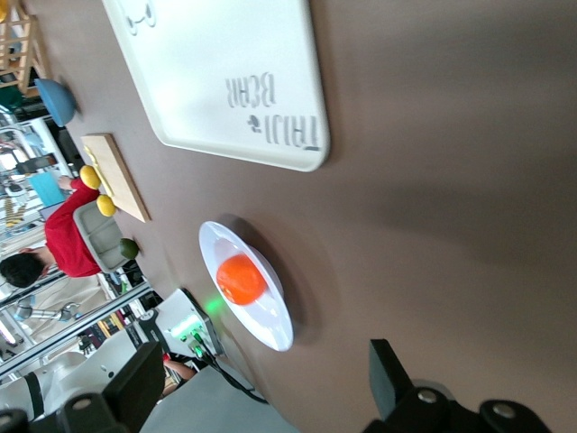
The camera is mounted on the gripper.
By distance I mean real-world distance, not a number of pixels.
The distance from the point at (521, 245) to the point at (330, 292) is 9 inches.
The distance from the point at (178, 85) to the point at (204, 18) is 5 inches.
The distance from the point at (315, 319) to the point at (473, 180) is 12 inches.
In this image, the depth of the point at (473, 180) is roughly 8 inches.
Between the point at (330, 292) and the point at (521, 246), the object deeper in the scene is the point at (330, 292).
